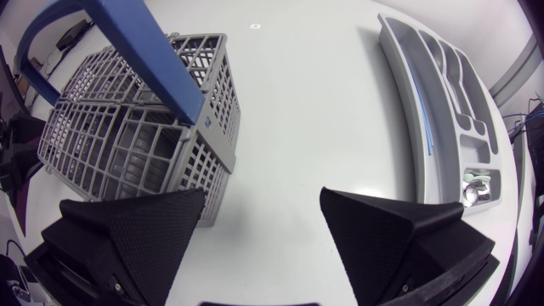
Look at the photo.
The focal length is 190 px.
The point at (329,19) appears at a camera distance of 32.6cm.
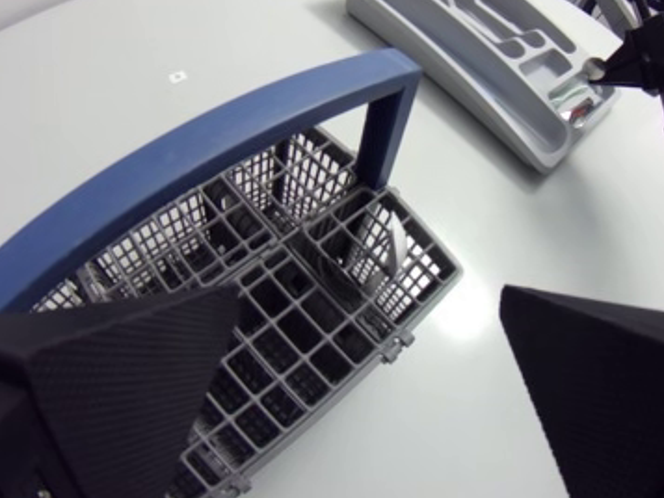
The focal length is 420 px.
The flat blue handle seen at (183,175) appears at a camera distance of 9.9cm.
